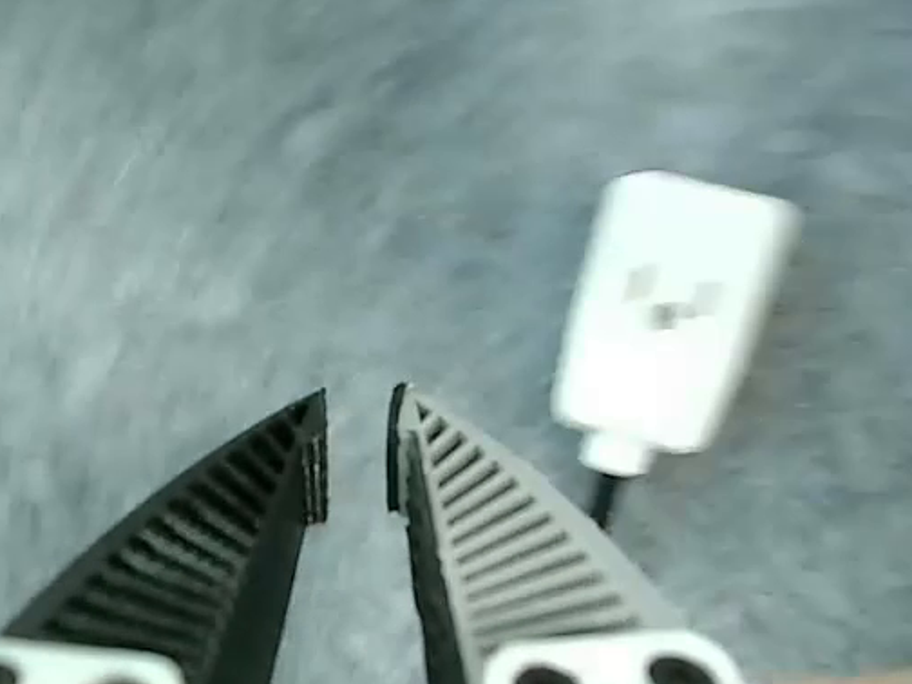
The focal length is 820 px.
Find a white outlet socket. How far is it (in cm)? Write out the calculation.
Pixel: (670, 312)
Endpoints: (624, 478), (708, 184)
Size in the image = √((708 − 624)² + (478 − 184)²) = 306 px
True size ≈ 5.7 cm
Distance = focal length × true size ÷ size in the image = 820 × 5.7 ÷ 306 = 15.3 cm
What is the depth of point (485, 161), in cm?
17.3
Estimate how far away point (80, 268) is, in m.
0.197
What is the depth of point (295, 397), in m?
0.188
